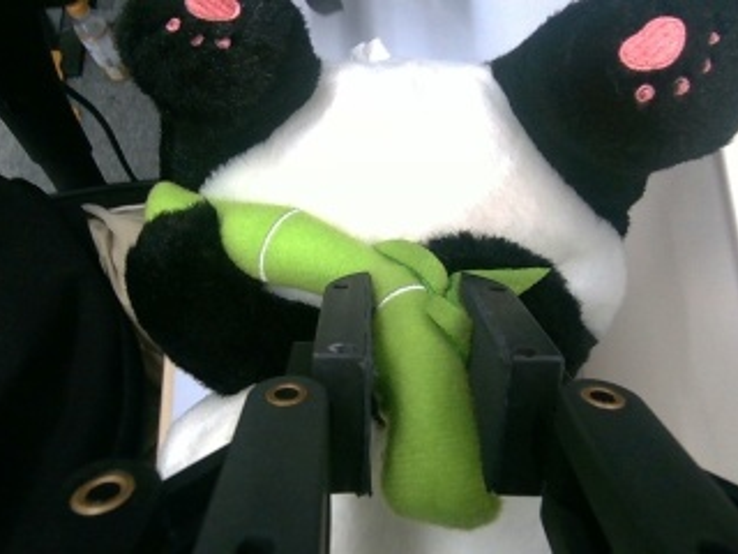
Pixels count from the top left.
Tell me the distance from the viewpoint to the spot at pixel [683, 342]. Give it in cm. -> About 28 centimetres.
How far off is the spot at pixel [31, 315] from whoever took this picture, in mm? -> The camera is 334 millimetres from the spot at pixel [31, 315].
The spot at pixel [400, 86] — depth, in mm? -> About 144 millimetres.
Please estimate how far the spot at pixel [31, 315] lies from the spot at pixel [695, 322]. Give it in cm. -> roughly 41 centimetres
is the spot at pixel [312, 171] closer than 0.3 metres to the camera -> yep
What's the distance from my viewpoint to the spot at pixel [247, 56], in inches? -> Depth: 5 inches.
